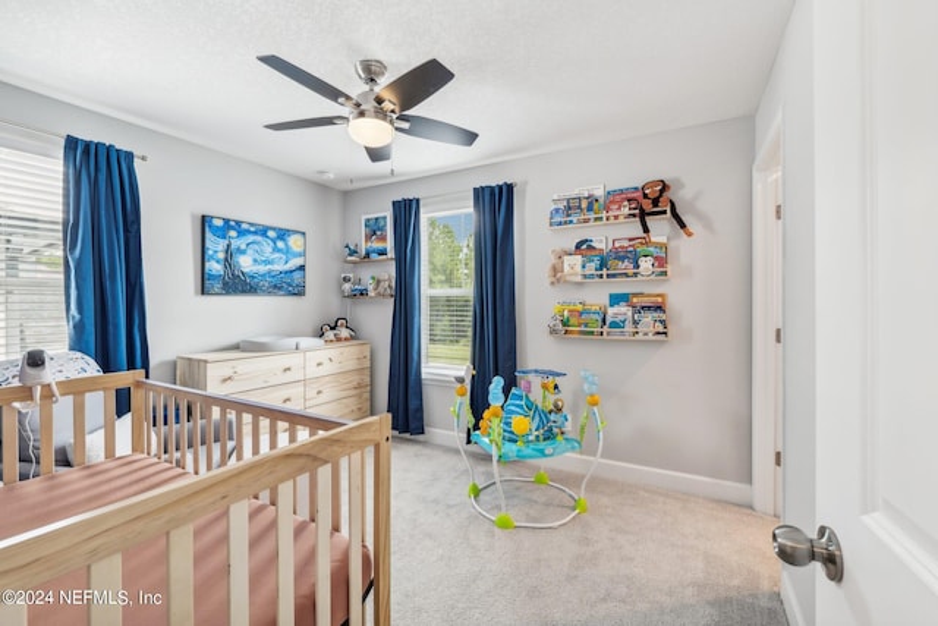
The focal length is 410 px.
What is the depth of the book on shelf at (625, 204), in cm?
284.4
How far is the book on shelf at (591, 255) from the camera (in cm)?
294.9
